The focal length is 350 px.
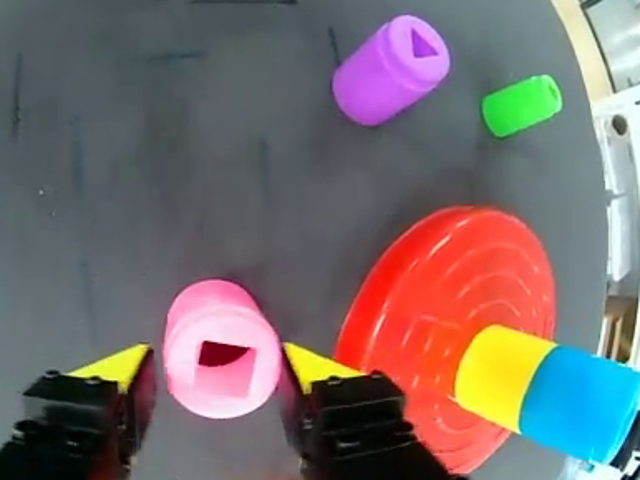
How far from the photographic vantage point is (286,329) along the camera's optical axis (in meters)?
0.15

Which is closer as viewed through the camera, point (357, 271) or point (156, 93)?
point (156, 93)

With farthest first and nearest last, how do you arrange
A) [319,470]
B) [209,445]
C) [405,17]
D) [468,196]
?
[468,196]
[209,445]
[405,17]
[319,470]

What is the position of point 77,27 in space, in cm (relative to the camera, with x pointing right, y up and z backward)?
(-10.9, 10.4, -11.4)

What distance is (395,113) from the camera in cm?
15.7

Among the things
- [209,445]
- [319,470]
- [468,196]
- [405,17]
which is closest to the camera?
[319,470]

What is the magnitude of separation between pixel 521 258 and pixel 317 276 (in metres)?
0.12

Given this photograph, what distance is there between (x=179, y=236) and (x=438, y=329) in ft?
0.41

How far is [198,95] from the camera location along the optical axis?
13.7 centimetres

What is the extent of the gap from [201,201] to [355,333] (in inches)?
3.48

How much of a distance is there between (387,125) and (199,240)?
0.351ft

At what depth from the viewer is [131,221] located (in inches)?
5.08

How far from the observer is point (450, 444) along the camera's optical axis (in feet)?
0.54

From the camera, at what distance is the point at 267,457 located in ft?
0.50

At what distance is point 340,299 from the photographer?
162mm

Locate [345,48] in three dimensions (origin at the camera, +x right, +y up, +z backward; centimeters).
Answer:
(1.8, 9.7, -16.2)

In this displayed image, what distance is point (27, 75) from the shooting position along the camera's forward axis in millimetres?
107

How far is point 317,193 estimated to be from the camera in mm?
157

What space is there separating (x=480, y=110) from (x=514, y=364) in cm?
14.7

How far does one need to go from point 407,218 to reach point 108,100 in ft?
0.50

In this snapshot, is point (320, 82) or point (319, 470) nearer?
point (319, 470)

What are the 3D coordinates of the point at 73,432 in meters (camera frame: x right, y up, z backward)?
(-0.052, -0.046, -0.056)

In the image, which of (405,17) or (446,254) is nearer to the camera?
(405,17)
